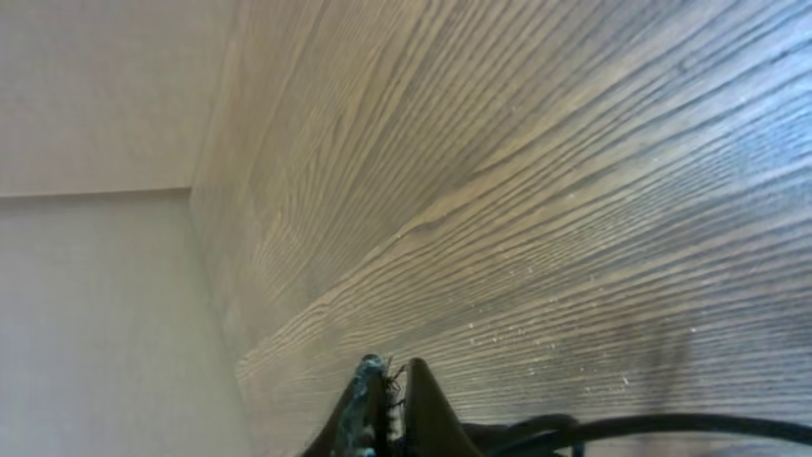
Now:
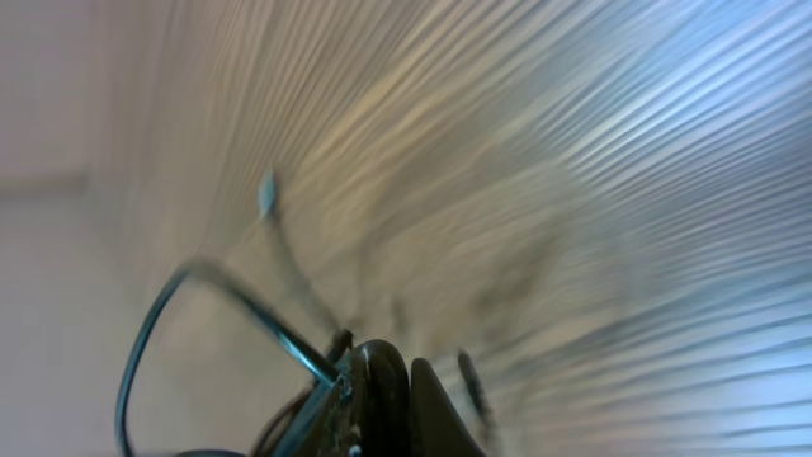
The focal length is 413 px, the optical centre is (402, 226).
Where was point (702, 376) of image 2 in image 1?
out of view
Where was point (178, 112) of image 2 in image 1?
[317, 110]
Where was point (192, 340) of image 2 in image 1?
[279, 376]
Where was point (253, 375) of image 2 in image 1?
hidden
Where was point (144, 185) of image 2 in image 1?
[255, 199]
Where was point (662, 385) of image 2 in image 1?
out of view
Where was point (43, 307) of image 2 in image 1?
[134, 322]
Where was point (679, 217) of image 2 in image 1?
out of view
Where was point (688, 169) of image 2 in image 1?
out of view
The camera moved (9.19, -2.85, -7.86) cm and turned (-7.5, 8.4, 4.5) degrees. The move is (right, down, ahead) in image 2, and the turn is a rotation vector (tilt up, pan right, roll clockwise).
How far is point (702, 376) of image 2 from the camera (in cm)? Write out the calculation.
In image 1: out of view, so can't triangulate
Depth ≈ 16.6 cm
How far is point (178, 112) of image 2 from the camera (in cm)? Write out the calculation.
In image 1: (317, 110)
Lens distortion: small
Without the rotation = (317, 110) rotated by (7.5, -8.4, -4.5) degrees = (233, 53)
Parallax in y = 53 - 112 = -59 px
Pixels from centre = 53 - 226 = -173 px
Depth = (focal length * move down - pixels from centre * move ahead) / parallax = (413 * (-2.85) - (-173) * (-7.86)) / (-59) = (-1177.05 - 1359.78) / (-59) = -2536.83 / (-59) = 43.0 cm
